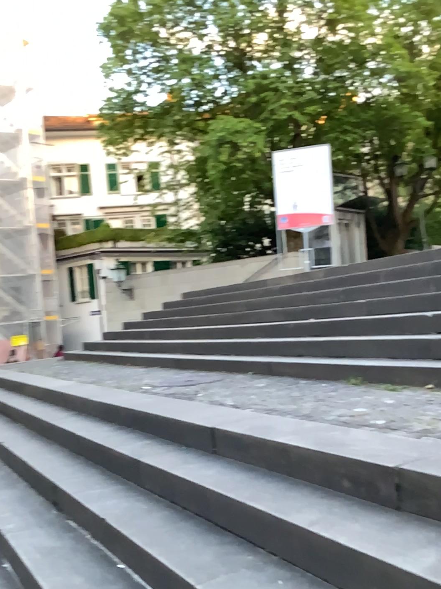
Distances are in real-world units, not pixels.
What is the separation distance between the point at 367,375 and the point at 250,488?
205 centimetres

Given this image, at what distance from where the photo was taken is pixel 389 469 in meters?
2.14

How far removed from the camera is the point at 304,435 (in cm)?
280

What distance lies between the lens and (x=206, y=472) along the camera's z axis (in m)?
3.01

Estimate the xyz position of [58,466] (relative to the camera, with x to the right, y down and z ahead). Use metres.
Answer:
(-1.02, 1.09, 4.20)

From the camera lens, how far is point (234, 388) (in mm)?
4653

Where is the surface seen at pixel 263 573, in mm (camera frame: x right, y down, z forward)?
(136, 893, 2079)

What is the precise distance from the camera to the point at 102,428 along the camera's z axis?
443cm

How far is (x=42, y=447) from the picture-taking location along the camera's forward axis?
15.8ft

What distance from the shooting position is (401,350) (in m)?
4.69

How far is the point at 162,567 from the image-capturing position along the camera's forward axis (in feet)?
7.63

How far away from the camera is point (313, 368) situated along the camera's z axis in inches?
193

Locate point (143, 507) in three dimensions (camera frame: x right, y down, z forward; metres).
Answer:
(-0.35, 0.97, 3.00)
